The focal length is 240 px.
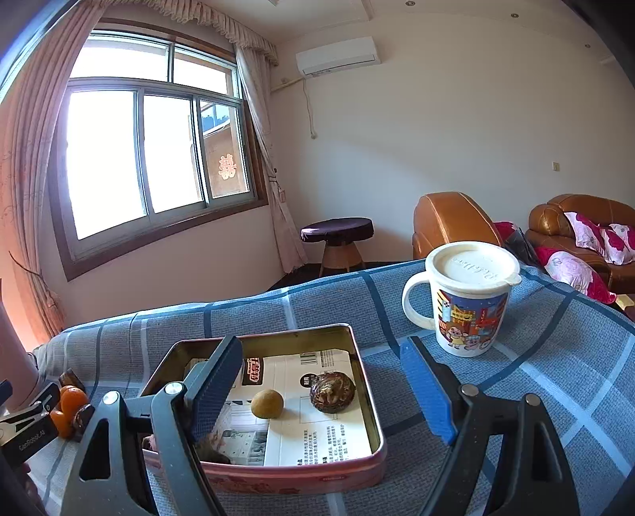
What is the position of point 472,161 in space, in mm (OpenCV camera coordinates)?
(1419, -1045, 1778)

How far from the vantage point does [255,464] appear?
140mm

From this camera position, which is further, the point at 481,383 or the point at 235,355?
the point at 481,383

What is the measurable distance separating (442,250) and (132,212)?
1500mm

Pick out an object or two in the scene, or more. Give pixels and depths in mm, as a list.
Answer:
- tan fruit [267, 403]: 181 mm

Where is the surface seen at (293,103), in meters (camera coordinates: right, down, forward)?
(-0.269, -1.753, 2.058)

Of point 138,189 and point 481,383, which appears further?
point 138,189

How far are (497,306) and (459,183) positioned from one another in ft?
7.378

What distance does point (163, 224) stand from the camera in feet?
4.103

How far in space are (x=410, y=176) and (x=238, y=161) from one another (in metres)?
1.591

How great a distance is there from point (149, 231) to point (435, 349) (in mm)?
1436

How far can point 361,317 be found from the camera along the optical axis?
0.912 feet

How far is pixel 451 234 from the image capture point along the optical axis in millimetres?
950

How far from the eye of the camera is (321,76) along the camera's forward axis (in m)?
1.865

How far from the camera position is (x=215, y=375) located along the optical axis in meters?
0.082

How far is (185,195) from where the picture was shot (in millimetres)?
1458

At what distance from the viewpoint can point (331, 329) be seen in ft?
0.796

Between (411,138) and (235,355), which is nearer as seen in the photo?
(235,355)
